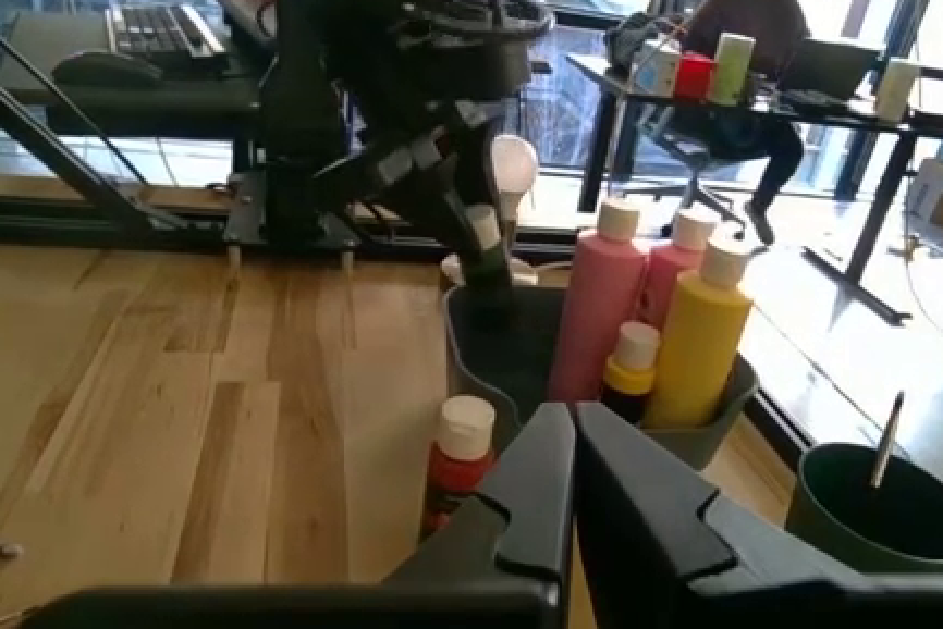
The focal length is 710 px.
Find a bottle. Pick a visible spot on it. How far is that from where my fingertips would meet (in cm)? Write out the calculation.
Where the fingertips would meet: pixel (583, 426), depth ≈ 10.9 cm
Bottle: pixel (610, 262), depth ≈ 46.4 cm
Forward = object depth - fingertip depth = 46.4 - 10.9 = 35.5 cm
Right of the fingertips ≈ 5.2 cm
Down from the fingertips ≈ -4.8 cm
Total distance = √(forward² + right² + down²) = √(35.5² + 5.2² + (-4.8)²) = 36.2 cm
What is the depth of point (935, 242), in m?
3.912
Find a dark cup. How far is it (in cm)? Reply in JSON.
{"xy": [896, 527], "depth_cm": 35.9}
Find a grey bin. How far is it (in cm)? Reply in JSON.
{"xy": [497, 360], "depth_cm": 55.7}
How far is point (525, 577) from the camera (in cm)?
5.8
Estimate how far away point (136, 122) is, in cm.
92.5
